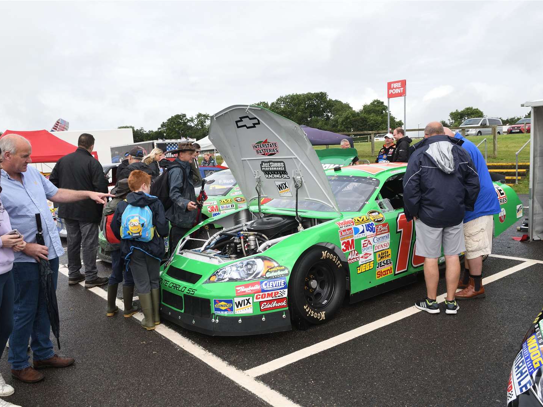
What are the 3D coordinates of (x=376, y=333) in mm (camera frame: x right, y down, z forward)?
(927, 1148, 3712)

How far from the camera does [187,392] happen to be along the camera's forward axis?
2.93 m

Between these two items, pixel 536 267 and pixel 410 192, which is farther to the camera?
pixel 536 267

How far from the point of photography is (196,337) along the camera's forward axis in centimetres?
382

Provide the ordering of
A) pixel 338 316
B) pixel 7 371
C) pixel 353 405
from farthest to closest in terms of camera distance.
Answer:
pixel 338 316 → pixel 7 371 → pixel 353 405

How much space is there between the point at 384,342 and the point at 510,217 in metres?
3.21

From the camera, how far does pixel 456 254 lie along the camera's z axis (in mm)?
4122

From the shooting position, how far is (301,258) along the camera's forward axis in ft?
12.1

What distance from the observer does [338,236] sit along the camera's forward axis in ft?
13.0

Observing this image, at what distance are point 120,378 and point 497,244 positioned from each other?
19.2ft

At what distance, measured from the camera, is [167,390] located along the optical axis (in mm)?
2973

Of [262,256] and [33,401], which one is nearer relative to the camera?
[33,401]

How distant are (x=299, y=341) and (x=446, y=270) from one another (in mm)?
1661

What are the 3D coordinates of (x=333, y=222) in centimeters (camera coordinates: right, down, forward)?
(60, 19, 410)

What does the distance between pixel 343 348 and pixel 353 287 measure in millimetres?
736

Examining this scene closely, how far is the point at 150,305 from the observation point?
13.1ft

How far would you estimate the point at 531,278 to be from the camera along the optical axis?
4927 mm

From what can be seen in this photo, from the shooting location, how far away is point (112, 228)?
4.09m

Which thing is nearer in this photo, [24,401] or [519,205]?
[24,401]

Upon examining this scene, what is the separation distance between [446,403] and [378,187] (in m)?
2.39

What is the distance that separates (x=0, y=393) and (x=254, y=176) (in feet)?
10.3

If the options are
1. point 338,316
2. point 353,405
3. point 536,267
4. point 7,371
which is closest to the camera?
point 353,405

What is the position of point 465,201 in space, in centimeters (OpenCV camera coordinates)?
(188, -2, 410)
